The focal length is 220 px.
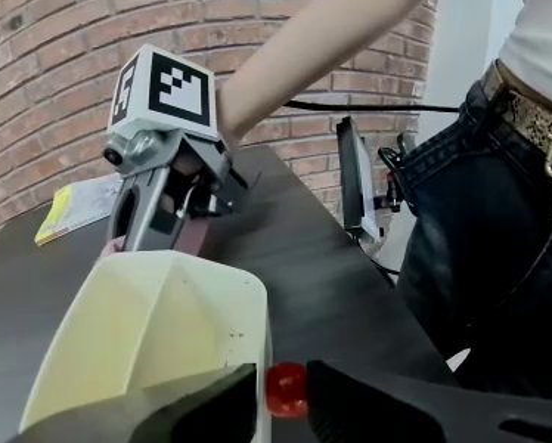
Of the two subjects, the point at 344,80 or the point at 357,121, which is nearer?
the point at 344,80

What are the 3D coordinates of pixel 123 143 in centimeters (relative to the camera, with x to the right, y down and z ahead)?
(-12.7, -6.8, 16.5)

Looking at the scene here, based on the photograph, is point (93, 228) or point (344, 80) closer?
point (93, 228)

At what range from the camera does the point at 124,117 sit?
0.144 metres

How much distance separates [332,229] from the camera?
0.298m

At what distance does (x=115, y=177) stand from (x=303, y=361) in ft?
1.779

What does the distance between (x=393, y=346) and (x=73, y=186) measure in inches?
27.16

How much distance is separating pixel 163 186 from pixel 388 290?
233 millimetres

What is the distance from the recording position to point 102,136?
17.63 inches

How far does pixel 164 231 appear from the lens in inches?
6.15

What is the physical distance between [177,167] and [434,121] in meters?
0.801

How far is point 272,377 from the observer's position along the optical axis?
0.111m

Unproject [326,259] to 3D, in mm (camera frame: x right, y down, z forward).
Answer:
(60, 44, 256)

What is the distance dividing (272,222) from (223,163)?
0.149 m

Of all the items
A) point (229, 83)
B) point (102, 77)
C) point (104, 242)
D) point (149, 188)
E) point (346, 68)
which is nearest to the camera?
point (149, 188)

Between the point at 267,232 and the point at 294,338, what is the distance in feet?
0.494

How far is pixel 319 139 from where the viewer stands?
62.5 cm

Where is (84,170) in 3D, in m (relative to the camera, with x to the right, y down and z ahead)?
(-0.483, -0.144, 0.468)

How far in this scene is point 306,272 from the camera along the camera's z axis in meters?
0.242

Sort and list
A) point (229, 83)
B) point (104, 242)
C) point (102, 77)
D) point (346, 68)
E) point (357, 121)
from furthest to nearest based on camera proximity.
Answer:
1. point (357, 121)
2. point (346, 68)
3. point (102, 77)
4. point (104, 242)
5. point (229, 83)

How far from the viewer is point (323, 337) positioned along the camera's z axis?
7.11 inches

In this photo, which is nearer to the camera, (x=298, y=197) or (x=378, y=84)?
(x=298, y=197)

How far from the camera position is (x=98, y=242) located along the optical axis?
0.304 m
